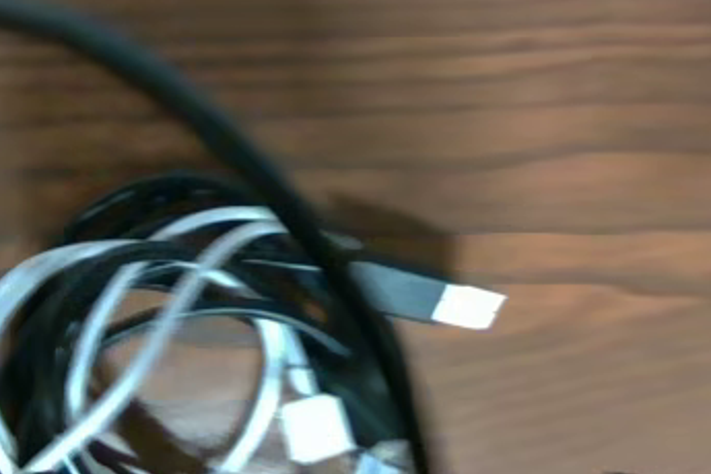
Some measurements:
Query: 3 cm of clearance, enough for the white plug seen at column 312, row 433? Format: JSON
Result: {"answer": true}
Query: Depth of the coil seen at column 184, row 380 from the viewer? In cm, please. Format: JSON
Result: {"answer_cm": 17.5}
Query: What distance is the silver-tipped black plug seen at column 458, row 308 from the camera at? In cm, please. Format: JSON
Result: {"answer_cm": 19.0}
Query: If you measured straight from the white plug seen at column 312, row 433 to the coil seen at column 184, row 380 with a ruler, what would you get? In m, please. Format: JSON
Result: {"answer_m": 0.038}
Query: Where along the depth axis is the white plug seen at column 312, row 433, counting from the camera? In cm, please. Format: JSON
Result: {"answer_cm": 16.2}
